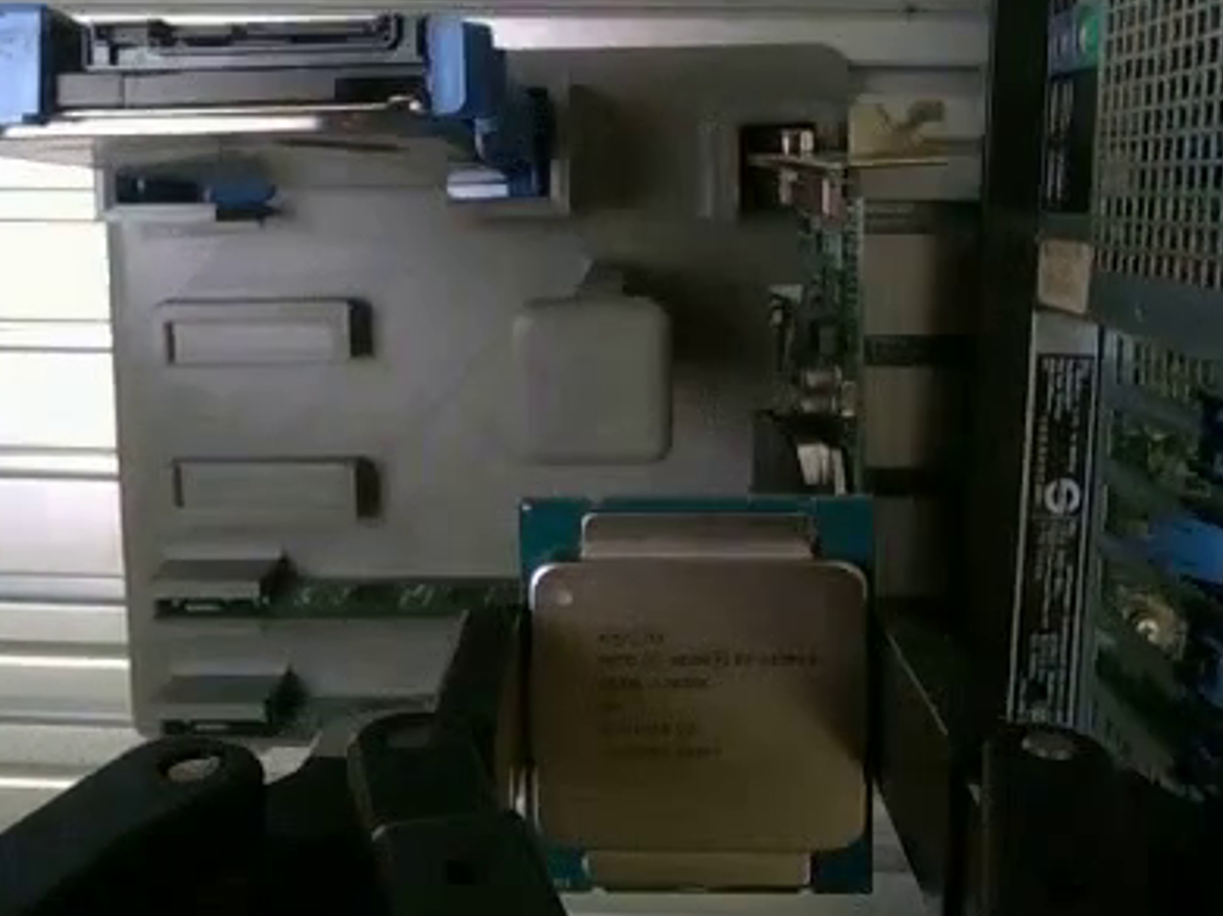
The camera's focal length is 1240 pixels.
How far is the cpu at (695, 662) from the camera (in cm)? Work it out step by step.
True size ~ 4.1 cm
Opposite edges: (695, 517), (695, 889)
Size in the image = 889 - 517 = 372 px
Distance = focal length * true size / size in the image = 1240 * 4.1 / 372 = 13.7 cm
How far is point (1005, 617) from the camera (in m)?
0.35
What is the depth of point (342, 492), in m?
0.36
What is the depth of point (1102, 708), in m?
0.33
